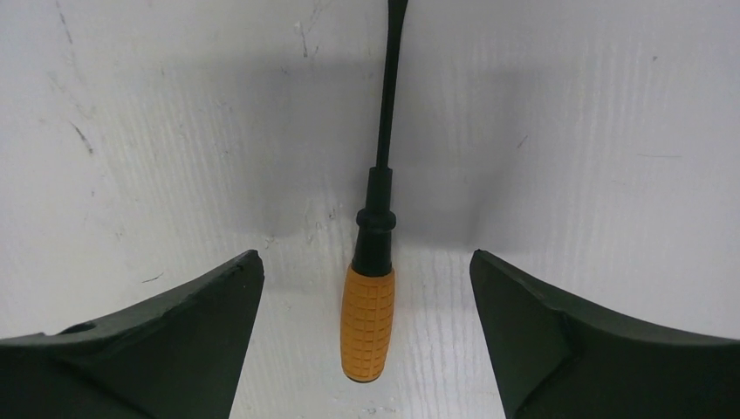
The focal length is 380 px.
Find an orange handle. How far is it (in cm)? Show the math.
Location: (368, 291)
Edges: (341, 323), (391, 327)
Span in the image = sqrt((391 - 341)**2 + (327 - 323)**2) = 50 px
True span ~ 2.1 cm
Distance from the camera = focal length * true span / span in the image = 380 * 2.1 / 50 = 16.0 cm
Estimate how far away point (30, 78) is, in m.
0.143
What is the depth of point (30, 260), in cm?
18.1
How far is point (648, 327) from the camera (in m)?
0.075
